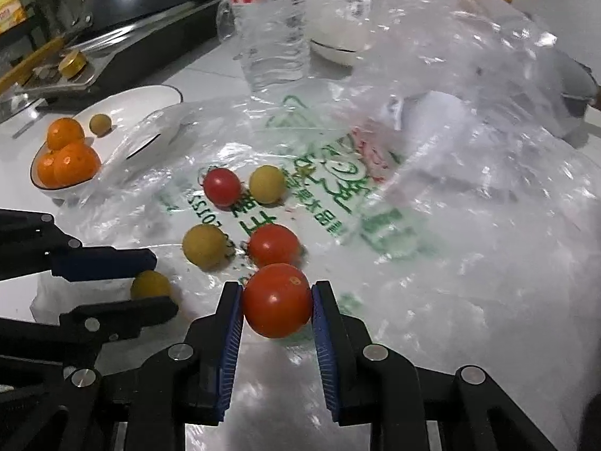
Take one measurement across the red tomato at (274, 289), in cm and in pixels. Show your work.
Physical size ~ 2.7 cm
Endpoints: (270, 264), (282, 336)
Size in the image = sqrt((282 - 270)**2 + (336 - 264)**2) = 73 px
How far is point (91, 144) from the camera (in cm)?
31.7
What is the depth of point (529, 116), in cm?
14.2
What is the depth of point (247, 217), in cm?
21.7
